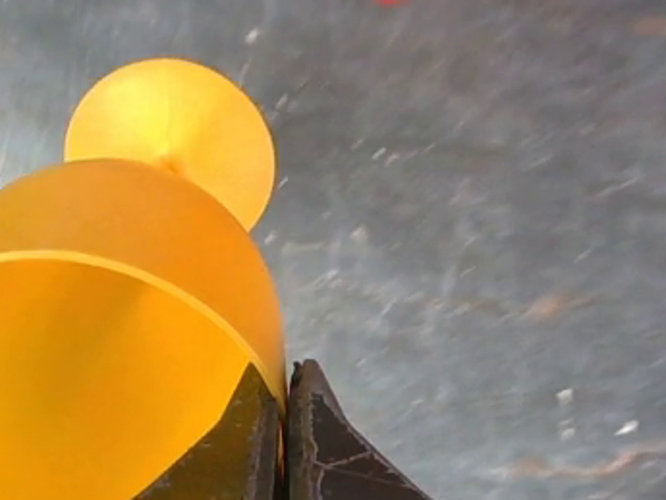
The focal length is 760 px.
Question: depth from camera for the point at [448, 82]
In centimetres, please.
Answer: 42.9 centimetres

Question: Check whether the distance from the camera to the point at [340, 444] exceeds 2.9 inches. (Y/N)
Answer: Y

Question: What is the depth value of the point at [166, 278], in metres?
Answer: 0.109 metres

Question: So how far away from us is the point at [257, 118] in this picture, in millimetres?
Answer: 262 millimetres

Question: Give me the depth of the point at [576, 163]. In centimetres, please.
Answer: 44.4 centimetres

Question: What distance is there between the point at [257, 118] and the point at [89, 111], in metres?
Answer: 0.057 metres

